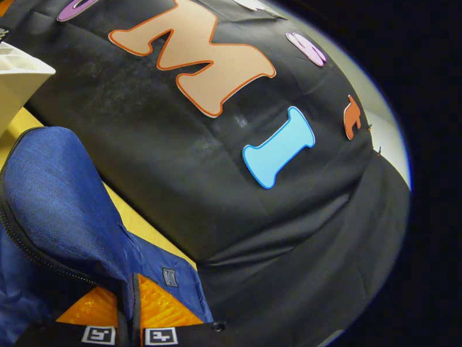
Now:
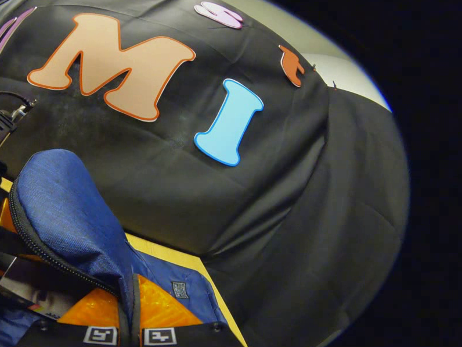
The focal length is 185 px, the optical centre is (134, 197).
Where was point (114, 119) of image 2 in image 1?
[176, 101]
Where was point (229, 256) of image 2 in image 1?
[222, 271]
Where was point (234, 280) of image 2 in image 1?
[216, 295]
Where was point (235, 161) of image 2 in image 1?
[269, 185]
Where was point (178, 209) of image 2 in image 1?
[198, 209]
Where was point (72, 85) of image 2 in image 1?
[151, 56]
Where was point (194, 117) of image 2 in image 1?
[251, 128]
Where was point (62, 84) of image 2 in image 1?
[142, 51]
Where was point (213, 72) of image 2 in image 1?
[283, 96]
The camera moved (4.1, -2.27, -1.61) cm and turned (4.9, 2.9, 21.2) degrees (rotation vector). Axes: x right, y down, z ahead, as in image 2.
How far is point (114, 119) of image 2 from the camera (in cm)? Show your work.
In image 1: (176, 101)
Lens distortion: too large to triangulate
Estimated depth ~ 42.6 cm
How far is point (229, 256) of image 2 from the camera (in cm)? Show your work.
In image 1: (222, 271)
Lens distortion: too large to triangulate
Estimated depth ~ 65.9 cm
